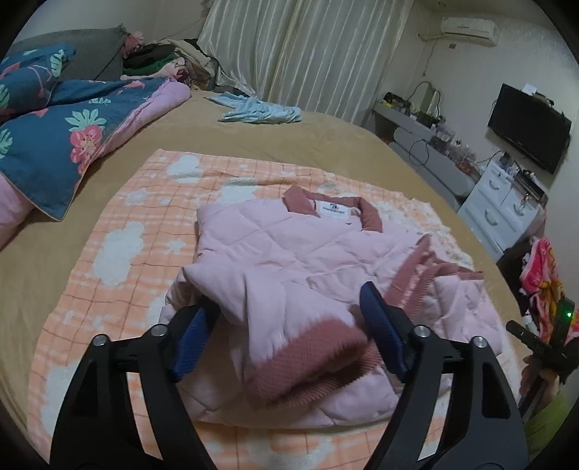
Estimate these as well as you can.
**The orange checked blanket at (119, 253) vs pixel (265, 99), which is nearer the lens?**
orange checked blanket at (119, 253)

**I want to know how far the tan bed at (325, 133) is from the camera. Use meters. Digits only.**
1.117

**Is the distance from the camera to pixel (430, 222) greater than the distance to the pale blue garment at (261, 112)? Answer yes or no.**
no

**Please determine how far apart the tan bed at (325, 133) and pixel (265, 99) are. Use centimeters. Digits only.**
165.5

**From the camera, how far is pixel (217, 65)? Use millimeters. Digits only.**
1868

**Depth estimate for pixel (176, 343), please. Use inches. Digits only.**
2.7

